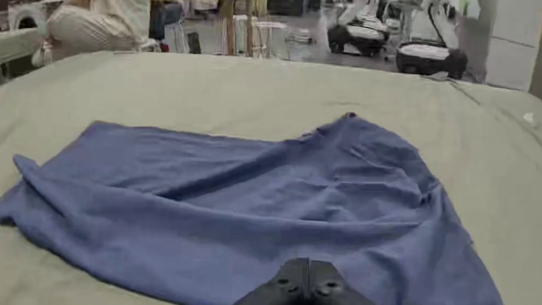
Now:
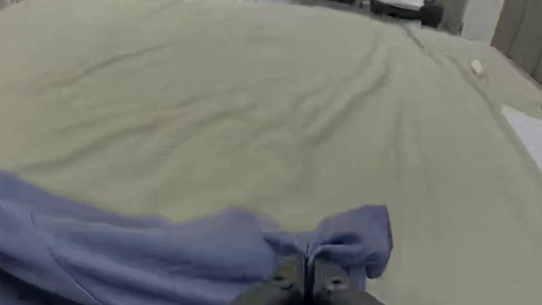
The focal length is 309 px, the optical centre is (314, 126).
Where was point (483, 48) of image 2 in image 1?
[525, 97]
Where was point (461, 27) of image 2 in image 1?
[485, 74]
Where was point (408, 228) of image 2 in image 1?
[535, 268]
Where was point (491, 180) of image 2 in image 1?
out of view
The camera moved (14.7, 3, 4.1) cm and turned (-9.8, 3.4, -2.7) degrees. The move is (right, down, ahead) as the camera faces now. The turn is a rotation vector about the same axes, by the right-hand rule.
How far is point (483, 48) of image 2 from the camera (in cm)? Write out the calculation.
Same point in image 1: (525, 97)
Lens distortion: too large to triangulate
Depth ≈ 96.7 cm
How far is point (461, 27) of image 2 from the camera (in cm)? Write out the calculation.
Same point in image 1: (485, 74)
Lens distortion: too large to triangulate
Depth ≈ 281.9 cm
